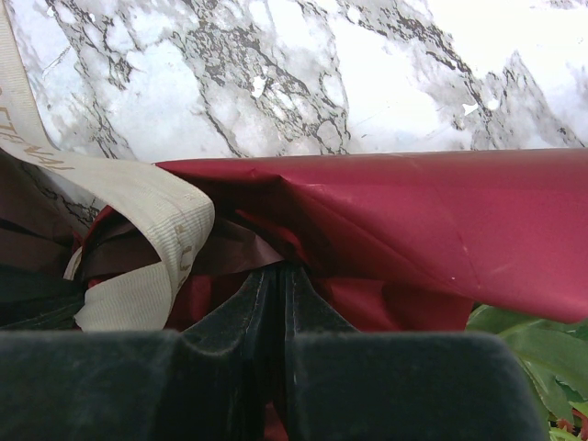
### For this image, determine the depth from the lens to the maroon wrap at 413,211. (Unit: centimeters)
9.4

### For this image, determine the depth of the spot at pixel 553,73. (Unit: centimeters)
14.2

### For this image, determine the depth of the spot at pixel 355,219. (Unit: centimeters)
9.9

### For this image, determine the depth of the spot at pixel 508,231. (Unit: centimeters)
8.9

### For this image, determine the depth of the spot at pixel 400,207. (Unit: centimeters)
9.5

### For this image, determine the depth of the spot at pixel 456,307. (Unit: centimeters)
10.7

